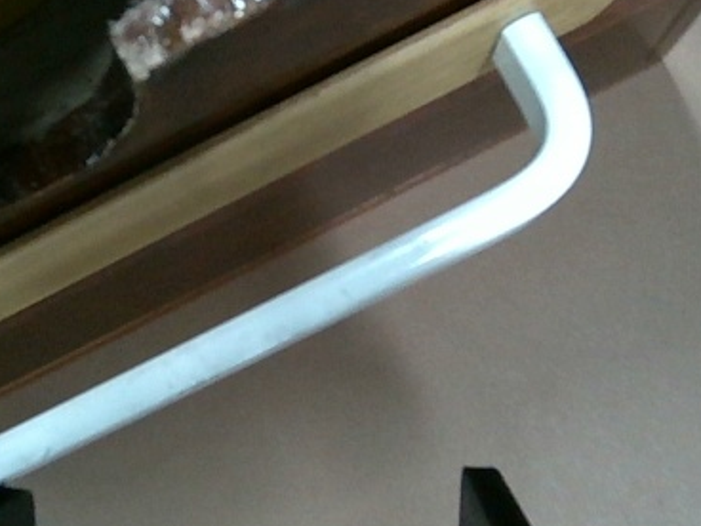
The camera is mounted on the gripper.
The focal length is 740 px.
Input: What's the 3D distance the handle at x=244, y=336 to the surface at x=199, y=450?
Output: Close to 16.4 cm.
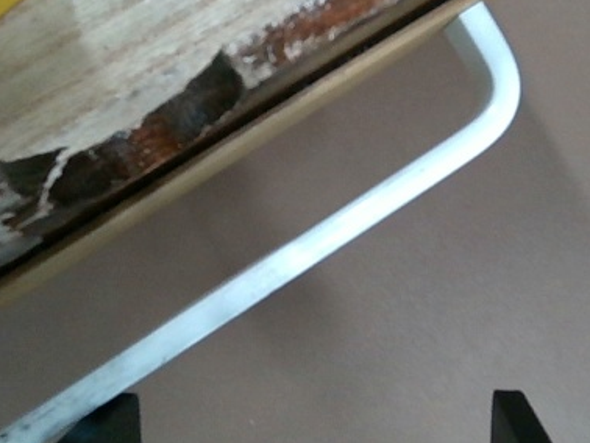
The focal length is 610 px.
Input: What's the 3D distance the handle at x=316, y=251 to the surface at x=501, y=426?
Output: Close to 5.9 cm.
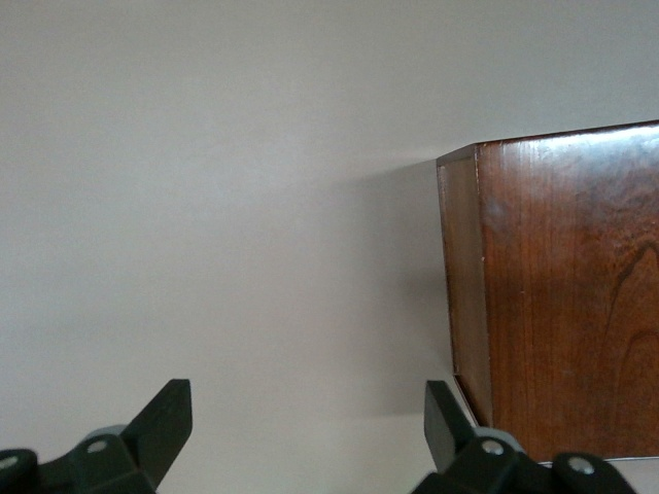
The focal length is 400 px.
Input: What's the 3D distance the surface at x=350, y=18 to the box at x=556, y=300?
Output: Close to 46.5 cm.
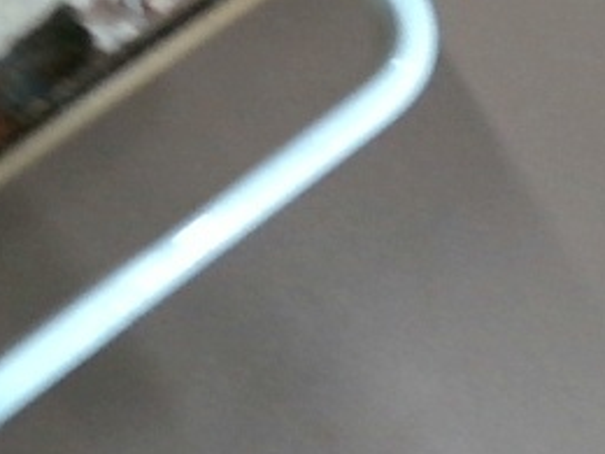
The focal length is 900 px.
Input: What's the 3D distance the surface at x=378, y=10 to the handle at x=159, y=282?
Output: Close to 12.2 cm.
